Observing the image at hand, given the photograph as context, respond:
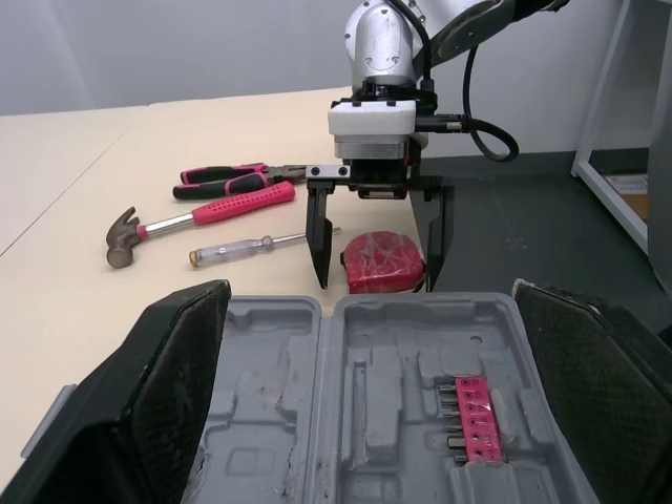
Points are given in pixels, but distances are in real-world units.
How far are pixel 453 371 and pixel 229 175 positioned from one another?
0.306 meters

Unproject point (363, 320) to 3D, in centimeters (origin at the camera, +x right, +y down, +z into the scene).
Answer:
(1.6, 4.6, 27.0)

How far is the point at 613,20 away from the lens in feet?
4.479

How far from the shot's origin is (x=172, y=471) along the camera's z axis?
66mm

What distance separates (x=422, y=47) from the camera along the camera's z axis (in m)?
0.281

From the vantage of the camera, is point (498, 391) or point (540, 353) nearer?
point (540, 353)

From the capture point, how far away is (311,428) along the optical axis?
0.207 meters

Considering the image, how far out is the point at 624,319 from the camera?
2.76 inches

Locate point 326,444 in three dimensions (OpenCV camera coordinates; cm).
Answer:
(-0.6, 9.5, 20.0)

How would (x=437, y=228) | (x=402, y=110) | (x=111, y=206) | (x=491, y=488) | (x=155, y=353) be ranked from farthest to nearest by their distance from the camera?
(x=111, y=206), (x=437, y=228), (x=402, y=110), (x=491, y=488), (x=155, y=353)

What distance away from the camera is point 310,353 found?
0.800ft

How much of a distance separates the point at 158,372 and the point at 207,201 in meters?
0.385

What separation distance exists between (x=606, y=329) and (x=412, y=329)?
7.95 inches

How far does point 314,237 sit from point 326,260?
2.2cm

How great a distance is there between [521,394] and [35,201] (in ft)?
1.661

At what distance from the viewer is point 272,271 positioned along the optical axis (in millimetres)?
335

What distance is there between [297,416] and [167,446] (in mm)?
161

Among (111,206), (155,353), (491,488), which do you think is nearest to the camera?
(155,353)

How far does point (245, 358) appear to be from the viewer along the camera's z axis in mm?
258

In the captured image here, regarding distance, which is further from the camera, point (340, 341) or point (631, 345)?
point (340, 341)

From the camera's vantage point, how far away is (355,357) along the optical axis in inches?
9.72

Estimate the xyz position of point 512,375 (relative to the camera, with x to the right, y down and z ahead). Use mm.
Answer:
(97, 69, 228)

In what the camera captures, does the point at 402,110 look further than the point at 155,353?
Yes
